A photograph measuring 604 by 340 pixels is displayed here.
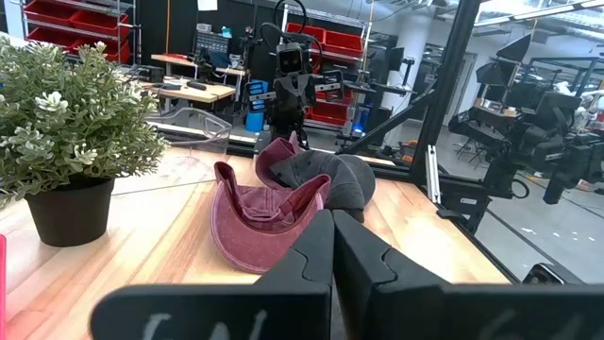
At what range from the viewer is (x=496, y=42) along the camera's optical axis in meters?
4.277

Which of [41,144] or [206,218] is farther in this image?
[206,218]

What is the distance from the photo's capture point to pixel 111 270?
0.328 m

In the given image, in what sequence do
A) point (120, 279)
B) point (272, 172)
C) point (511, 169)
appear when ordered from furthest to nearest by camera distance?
point (511, 169) > point (272, 172) > point (120, 279)

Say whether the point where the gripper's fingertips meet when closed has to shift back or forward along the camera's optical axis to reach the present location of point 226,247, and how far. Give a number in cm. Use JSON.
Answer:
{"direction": "forward", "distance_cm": 25.7}

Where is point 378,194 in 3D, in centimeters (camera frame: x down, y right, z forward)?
(4.7, 16.8, 69.0)

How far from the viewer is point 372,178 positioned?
2.102ft

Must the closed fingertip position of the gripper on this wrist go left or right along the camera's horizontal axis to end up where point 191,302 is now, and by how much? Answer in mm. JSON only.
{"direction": "left", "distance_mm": 23}

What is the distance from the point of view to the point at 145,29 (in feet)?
14.995

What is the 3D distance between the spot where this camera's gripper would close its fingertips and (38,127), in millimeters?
289

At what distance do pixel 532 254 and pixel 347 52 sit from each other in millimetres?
3460

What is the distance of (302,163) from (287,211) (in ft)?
0.439

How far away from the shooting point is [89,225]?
353mm

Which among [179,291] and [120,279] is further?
[120,279]

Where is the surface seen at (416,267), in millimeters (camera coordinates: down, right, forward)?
(20, 24, 66)

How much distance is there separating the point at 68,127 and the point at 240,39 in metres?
4.894

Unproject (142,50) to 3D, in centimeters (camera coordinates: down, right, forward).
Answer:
(-188.3, -248.4, 465.9)

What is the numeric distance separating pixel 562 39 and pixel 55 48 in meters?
5.162

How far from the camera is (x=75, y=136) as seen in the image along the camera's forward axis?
280 millimetres

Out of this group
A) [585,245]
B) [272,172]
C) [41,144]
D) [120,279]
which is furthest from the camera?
[585,245]

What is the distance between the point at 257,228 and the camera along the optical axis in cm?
43.8

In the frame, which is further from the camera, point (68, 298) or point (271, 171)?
point (271, 171)

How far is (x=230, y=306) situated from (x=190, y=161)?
67.0 centimetres

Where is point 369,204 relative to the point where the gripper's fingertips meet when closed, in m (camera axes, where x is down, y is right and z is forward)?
(0.045, 0.123, 0.518)

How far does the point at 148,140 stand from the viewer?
339 millimetres

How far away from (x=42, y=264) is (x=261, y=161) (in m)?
0.353

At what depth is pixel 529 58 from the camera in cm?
394.7
